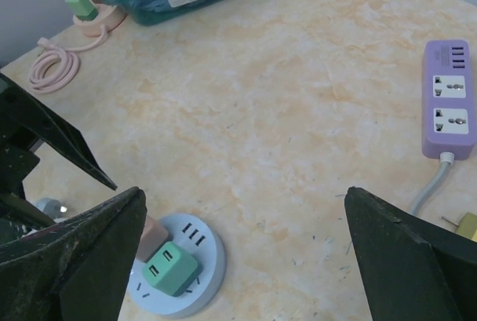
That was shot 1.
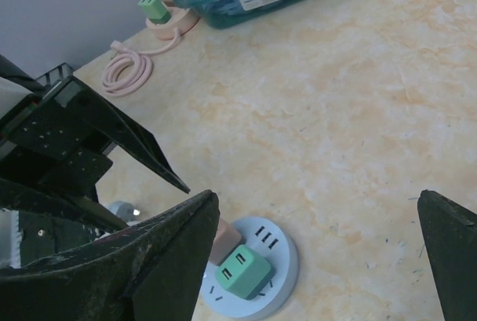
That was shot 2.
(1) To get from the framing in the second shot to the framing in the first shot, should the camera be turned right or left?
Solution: right
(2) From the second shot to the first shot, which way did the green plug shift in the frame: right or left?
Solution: left
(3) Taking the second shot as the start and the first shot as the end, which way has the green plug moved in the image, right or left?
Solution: left
